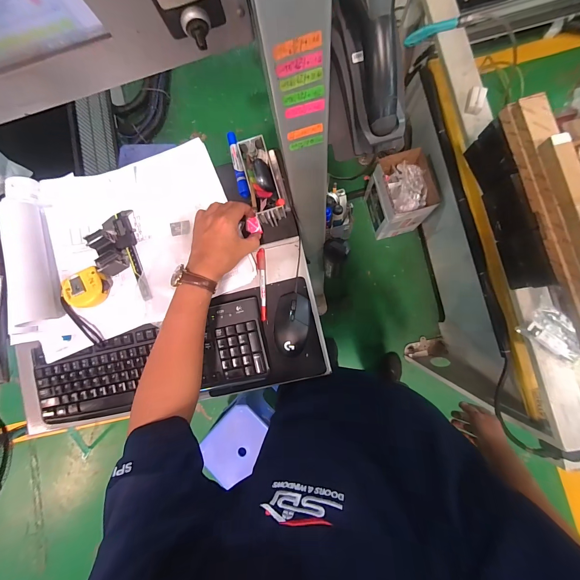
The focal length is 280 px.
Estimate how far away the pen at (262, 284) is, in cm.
51.8
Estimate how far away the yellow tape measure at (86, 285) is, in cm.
51.3
